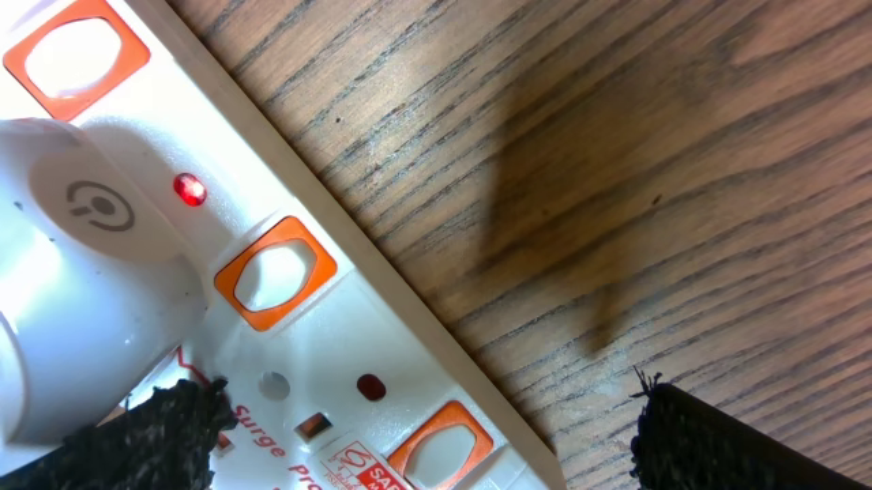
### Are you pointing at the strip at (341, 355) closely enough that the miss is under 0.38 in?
No

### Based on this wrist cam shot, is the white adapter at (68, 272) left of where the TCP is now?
Yes

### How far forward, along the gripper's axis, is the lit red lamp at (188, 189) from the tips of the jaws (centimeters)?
It's 1.2 cm.

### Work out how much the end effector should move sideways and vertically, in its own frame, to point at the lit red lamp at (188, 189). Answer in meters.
Shift 0.048 m to the left and 0.044 m up.

